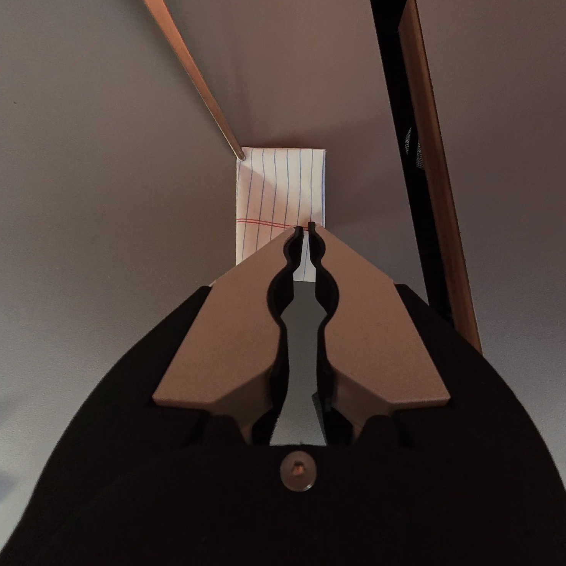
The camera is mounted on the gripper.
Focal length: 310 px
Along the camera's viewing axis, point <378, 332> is 79 mm out.
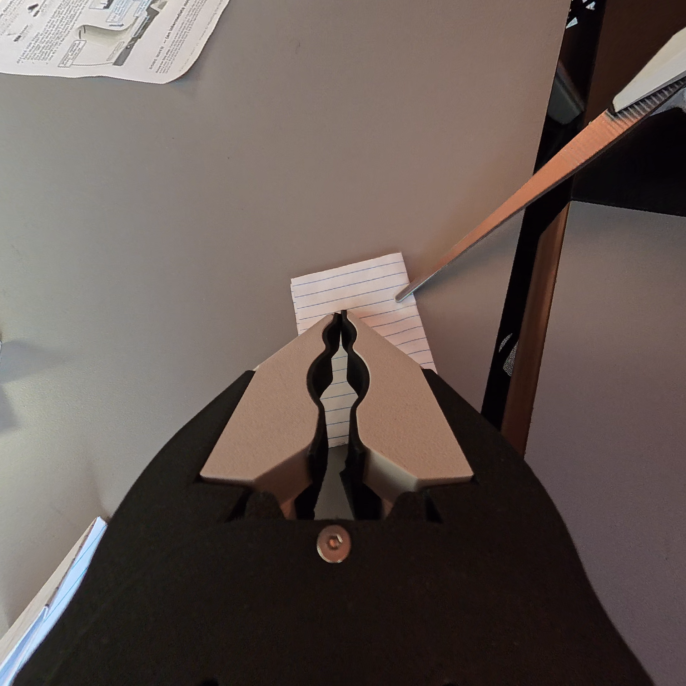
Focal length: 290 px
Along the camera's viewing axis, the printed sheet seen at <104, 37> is 257 mm out.
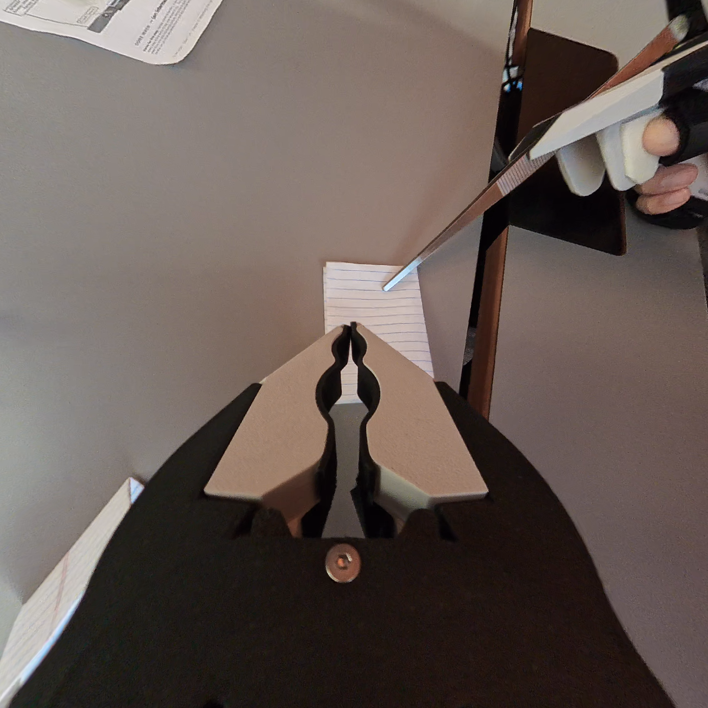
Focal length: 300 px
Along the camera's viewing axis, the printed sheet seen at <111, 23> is 240 mm out.
